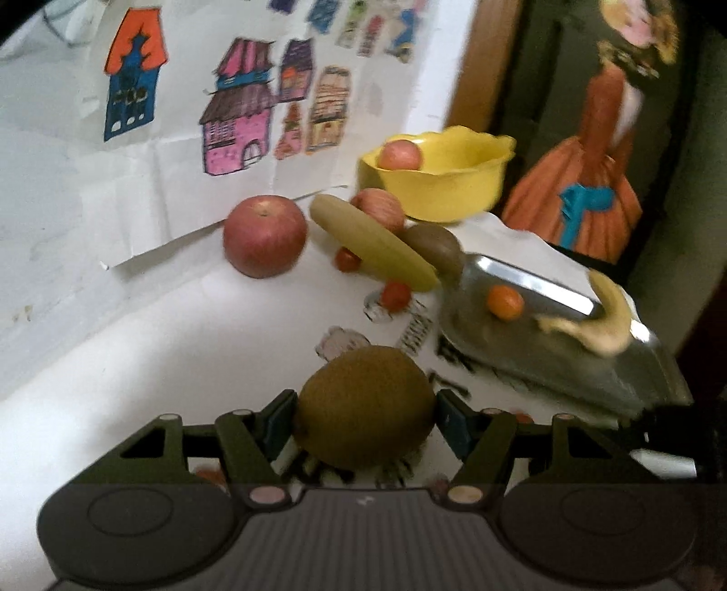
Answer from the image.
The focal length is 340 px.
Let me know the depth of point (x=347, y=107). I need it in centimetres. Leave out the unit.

34.5

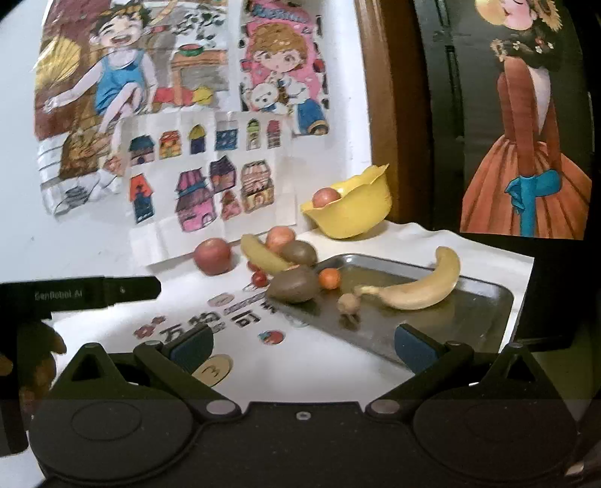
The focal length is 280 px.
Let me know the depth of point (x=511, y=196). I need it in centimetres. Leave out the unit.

73.0

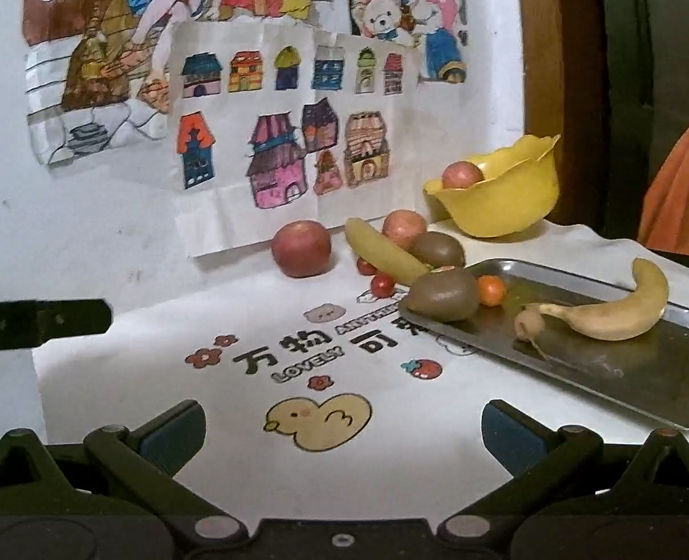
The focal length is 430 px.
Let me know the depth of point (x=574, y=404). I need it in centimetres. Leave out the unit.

26.2

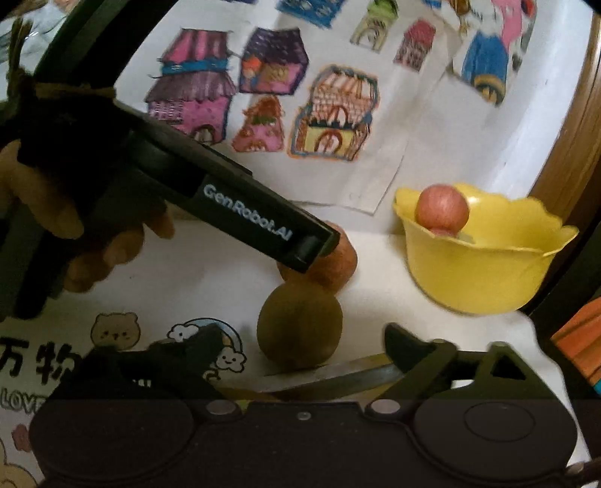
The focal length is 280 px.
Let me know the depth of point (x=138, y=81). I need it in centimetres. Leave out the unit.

16.8

